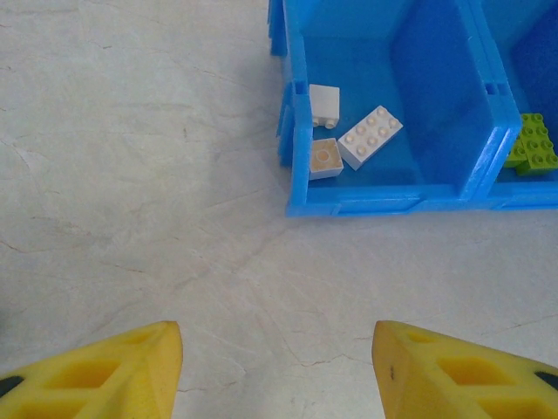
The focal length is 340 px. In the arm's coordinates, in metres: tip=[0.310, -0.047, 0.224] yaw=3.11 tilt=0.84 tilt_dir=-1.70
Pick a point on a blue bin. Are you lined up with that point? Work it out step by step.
Blue bin: at (411, 57)
Spot straight below the gripper: (248, 344)
Offset right in the image: about 0.158 m
Offset up in the image: about 0.273 m
Image right, in the arm's axes = (cos(yaw), sin(yaw)) = (cos(3.11), sin(3.11)) = (-1.000, 0.032)
Image up, in the arm's axes = (-sin(yaw), cos(yaw)) = (-0.032, -1.000)
Move = offset right * image right + offset up * image up = 0.158 * (-1.000, 0.032) + 0.273 * (-0.032, -1.000) = (-0.167, -0.268) m
Goal = tip + move = (0.310, -0.047) + (-0.167, -0.268) = (0.143, -0.315) m
Length of the move = sqrt((-0.167)^2 + (-0.268)^2) = 0.316 m
Lined up (within 0.02 m)? 0.316 >= 0.02, so no
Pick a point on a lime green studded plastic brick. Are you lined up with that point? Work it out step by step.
Lime green studded plastic brick: at (541, 161)
Spot straight below the gripper: (248, 344)
Offset right in the image: about 0.285 m
Offset up in the image: about 0.167 m
Image right, in the arm's axes = (cos(yaw), sin(yaw)) = (cos(3.11), sin(3.11)) = (-1.000, 0.032)
Image up, in the arm's axes = (-sin(yaw), cos(yaw)) = (-0.032, -1.000)
Move = offset right * image right + offset up * image up = 0.285 * (-1.000, 0.032) + 0.167 * (-0.032, -1.000) = (-0.290, -0.158) m
Goal = tip + move = (0.310, -0.047) + (-0.290, -0.158) = (0.020, -0.205) m
Length of the move = sqrt((-0.290)^2 + (-0.158)^2) = 0.330 m
Lined up (within 0.02 m)? 0.330 >= 0.02, so no
